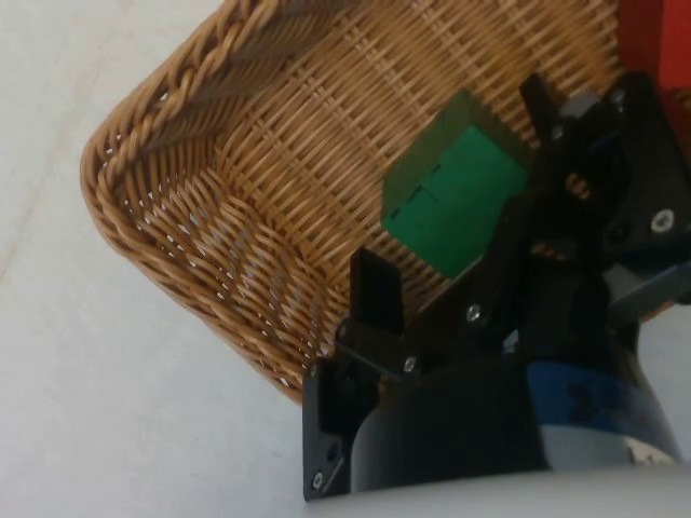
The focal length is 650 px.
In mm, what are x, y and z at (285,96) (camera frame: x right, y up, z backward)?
(-26, 73, -276)

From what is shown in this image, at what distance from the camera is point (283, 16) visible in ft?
0.731

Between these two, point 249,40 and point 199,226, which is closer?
point 249,40

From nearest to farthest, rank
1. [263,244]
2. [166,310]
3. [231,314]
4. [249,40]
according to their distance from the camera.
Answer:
1. [249,40]
2. [231,314]
3. [263,244]
4. [166,310]

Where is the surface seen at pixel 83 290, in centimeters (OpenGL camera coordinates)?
(-14.1, -1.1, -35.3)

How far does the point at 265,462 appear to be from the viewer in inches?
15.63

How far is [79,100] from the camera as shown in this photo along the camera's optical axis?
0.302 meters

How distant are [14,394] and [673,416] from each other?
372mm

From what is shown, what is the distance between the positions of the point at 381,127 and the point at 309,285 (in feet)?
0.264

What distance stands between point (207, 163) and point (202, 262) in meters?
0.048

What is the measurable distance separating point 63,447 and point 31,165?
0.612 feet

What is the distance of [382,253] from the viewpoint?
304mm

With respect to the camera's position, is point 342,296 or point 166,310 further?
point 166,310

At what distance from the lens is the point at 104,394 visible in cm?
38.7

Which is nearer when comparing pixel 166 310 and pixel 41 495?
pixel 166 310

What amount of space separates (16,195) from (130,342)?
0.096 meters

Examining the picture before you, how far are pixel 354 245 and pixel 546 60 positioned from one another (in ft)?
0.368

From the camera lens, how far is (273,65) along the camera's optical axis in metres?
0.260

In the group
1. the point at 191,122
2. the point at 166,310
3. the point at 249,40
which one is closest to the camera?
the point at 249,40

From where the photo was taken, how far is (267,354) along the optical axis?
11.03 inches

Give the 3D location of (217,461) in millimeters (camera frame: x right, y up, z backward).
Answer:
(-79, -116, -402)

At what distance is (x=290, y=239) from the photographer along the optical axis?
0.307 m

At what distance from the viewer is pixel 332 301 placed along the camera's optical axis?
0.312m
